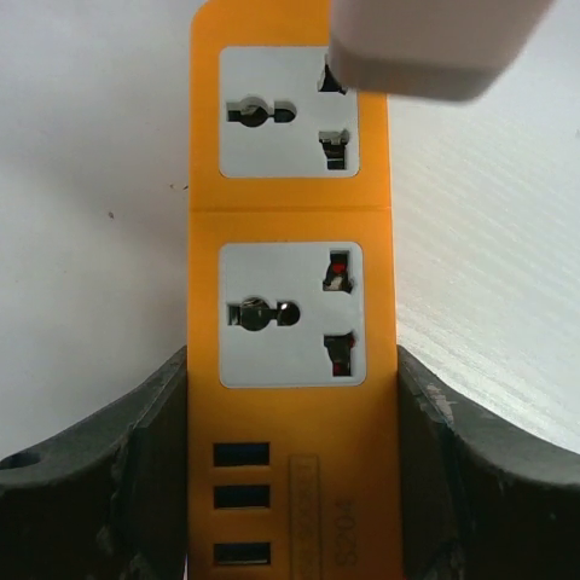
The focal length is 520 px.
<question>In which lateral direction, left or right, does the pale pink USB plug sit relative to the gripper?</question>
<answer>Right</answer>
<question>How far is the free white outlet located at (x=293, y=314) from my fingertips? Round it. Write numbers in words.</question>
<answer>Three centimetres</answer>
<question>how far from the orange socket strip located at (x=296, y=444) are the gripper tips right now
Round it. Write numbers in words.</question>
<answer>Four centimetres</answer>
